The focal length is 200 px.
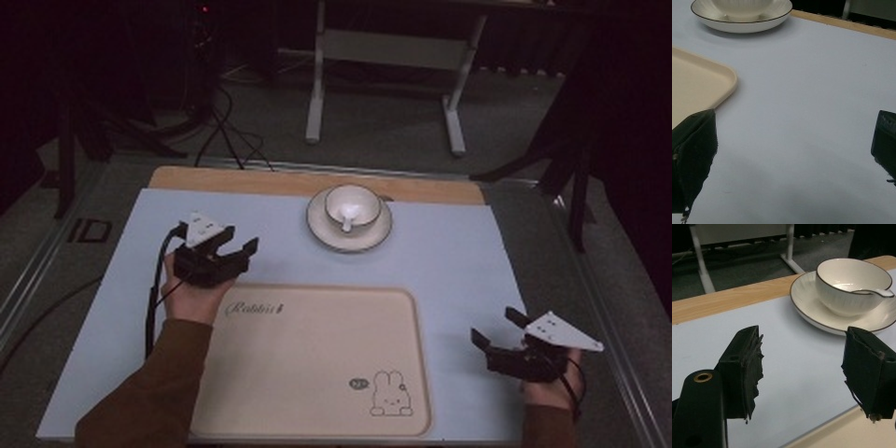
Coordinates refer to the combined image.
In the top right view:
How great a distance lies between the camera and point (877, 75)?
27.5 cm

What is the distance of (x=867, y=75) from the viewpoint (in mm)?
274

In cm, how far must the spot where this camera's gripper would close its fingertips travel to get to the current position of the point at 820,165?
7.7

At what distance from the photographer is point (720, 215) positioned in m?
0.139

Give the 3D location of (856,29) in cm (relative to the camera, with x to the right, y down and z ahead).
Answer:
(15.0, -17.2, 42.7)

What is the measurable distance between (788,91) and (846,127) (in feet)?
0.258

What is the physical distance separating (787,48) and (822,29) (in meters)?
0.100

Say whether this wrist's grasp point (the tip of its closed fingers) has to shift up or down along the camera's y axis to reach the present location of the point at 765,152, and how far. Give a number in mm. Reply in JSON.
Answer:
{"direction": "down", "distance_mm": 29}

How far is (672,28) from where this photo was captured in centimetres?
35.1

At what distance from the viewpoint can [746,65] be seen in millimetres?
275

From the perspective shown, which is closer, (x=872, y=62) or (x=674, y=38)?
(x=872, y=62)

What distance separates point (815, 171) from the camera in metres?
0.169

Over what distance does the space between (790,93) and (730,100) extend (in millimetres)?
70

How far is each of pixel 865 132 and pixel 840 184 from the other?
6.5cm

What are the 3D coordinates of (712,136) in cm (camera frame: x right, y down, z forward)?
(-3.1, 1.1, 8.6)

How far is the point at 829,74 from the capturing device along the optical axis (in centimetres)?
27.1

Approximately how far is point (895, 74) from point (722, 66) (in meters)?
0.228

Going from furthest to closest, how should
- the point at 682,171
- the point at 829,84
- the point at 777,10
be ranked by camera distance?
1. the point at 777,10
2. the point at 829,84
3. the point at 682,171

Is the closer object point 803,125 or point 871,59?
point 803,125

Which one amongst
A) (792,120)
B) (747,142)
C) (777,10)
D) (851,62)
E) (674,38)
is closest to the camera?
(747,142)

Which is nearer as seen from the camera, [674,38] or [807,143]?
[807,143]

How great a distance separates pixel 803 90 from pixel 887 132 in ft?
0.539

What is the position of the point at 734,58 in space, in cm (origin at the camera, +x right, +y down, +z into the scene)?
(-7.2, -7.7, 28.8)

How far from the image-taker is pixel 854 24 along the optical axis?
451 millimetres

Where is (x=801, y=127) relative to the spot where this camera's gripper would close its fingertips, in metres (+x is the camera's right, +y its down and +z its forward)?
(0.013, 0.009, 0.090)

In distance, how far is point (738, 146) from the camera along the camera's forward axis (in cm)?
18.2

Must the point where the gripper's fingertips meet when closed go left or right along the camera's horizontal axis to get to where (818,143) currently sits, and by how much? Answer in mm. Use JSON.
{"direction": "right", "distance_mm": 28}
